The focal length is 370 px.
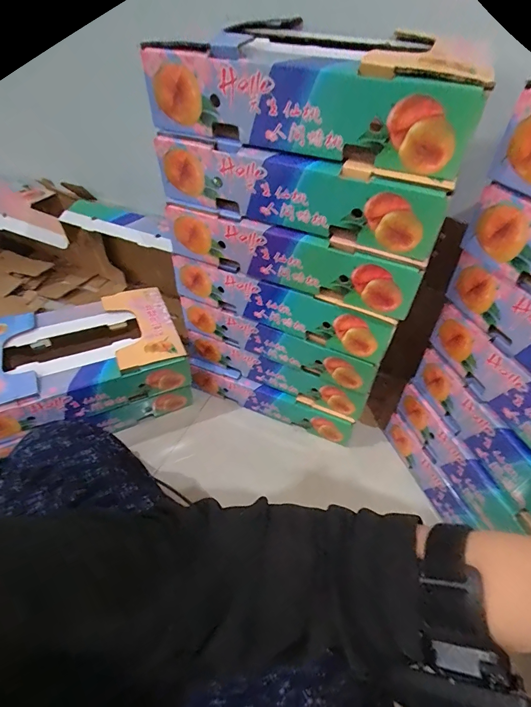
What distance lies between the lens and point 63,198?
1.10 meters

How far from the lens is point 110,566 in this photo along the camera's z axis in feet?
0.79

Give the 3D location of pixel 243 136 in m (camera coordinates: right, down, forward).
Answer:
(-0.027, -0.270, 0.457)

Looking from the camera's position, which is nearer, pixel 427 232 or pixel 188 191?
pixel 427 232

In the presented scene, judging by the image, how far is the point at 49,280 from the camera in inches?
44.77

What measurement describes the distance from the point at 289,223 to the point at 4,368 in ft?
1.93

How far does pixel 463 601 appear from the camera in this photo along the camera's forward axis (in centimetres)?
17.8

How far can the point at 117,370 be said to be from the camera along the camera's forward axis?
701mm

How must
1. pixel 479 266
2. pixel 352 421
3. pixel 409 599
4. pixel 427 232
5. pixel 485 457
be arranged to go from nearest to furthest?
pixel 409 599, pixel 427 232, pixel 479 266, pixel 485 457, pixel 352 421

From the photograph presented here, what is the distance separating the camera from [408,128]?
15.48 inches

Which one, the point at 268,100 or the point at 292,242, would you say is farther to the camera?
the point at 292,242

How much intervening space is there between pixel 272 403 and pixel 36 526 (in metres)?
0.61

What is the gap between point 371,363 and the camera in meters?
0.61

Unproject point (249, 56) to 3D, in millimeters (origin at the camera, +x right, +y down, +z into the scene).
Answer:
(-18, -327, 406)

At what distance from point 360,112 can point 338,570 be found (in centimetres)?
43.8

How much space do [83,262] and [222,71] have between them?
871 millimetres

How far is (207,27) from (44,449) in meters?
0.56

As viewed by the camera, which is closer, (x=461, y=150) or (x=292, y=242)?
(x=461, y=150)

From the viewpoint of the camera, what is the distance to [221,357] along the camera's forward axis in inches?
31.81

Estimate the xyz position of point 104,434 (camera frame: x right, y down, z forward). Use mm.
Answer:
(-258, 131, 593)

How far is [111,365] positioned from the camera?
0.70 metres

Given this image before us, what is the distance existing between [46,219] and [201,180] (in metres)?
0.79

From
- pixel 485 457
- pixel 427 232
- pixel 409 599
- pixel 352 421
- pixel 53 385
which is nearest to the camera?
pixel 409 599
